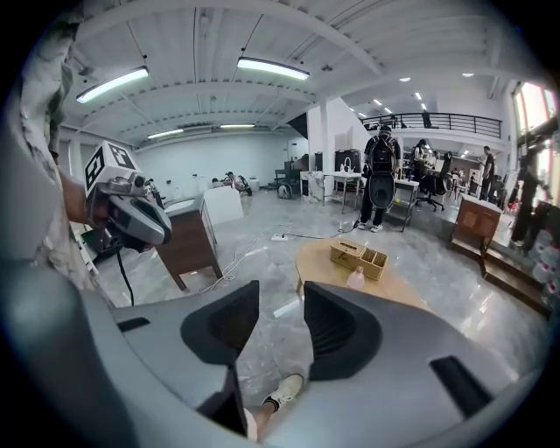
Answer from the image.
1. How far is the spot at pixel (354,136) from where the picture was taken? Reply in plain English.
The depth of the spot at pixel (354,136) is 3.71 m.
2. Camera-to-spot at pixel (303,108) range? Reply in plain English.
The spot at pixel (303,108) appears at a camera distance of 3.35 m.
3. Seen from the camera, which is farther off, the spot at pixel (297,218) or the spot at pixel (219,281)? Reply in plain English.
Of the spot at pixel (297,218) and the spot at pixel (219,281), the more distant from the viewpoint is the spot at pixel (297,218).
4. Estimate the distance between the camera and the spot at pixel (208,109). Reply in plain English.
The range from the camera to the spot at pixel (208,109) is 3.04 m.
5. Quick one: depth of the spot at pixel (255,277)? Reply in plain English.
The photo places the spot at pixel (255,277) at a depth of 1.30 m.
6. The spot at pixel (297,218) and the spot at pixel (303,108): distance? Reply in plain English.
The distance from the spot at pixel (297,218) to the spot at pixel (303,108) is 3.46 m.
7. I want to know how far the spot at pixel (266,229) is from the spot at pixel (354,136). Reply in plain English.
The straight-line distance between the spot at pixel (266,229) and the spot at pixel (354,136) is 4.28 m.
